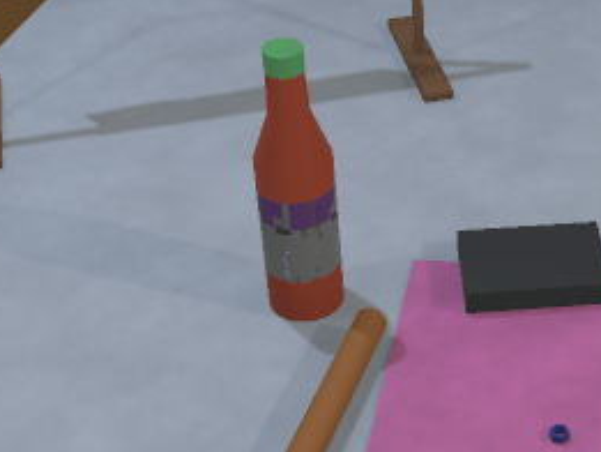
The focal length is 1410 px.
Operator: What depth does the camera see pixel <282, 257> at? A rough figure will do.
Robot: 43 inches
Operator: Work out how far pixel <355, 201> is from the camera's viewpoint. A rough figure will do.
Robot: 50 inches
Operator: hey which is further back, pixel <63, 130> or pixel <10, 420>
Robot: pixel <63, 130>
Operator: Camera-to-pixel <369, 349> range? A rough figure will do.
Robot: 42 inches
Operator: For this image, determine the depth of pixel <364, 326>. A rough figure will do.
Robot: 43 inches
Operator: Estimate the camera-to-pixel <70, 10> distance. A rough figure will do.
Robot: 62 inches
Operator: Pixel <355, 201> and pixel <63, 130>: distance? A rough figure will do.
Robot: 12 inches
